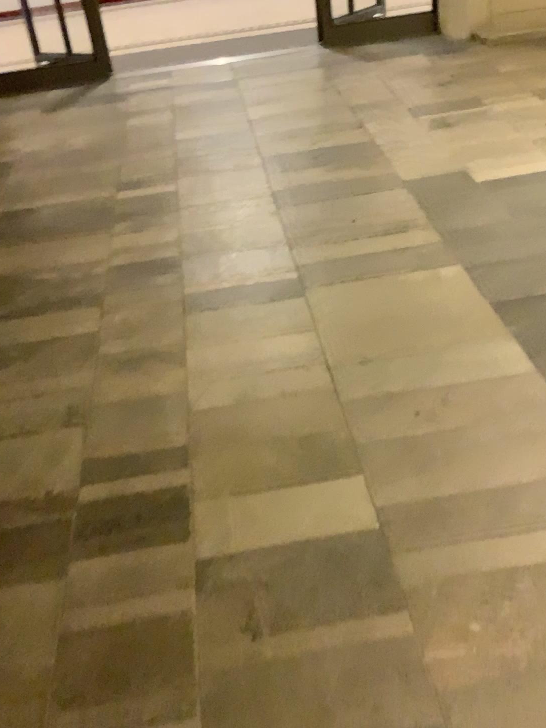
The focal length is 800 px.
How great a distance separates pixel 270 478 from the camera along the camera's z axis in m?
2.11

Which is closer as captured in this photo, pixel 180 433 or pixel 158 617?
pixel 158 617

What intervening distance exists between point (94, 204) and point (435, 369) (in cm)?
218

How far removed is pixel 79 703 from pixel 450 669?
742mm

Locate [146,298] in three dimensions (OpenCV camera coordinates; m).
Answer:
(-0.48, -0.25, 3.05)

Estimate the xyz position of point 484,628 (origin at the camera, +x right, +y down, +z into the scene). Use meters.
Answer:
(0.44, 0.54, 1.63)

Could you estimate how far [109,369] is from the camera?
8.72 ft

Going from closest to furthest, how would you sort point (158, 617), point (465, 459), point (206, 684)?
point (206, 684) < point (158, 617) < point (465, 459)

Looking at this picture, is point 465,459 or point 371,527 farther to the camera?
point 465,459

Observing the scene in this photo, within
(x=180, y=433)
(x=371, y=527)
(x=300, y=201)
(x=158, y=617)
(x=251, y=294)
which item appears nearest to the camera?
(x=158, y=617)

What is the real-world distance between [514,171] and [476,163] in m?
0.20

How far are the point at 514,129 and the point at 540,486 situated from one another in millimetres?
2729

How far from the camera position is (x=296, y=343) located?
8.73 ft

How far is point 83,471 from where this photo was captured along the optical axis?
7.32 ft

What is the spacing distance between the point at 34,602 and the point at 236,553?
48 centimetres

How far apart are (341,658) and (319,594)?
0.57ft

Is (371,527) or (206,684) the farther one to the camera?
(371,527)

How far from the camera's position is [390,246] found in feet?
10.5

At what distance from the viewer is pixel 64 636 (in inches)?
68.9

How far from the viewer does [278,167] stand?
4078mm

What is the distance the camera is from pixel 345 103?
16.1ft

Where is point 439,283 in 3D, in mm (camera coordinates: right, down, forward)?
(600, -290, 2893)

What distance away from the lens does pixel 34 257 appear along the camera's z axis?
3501 mm
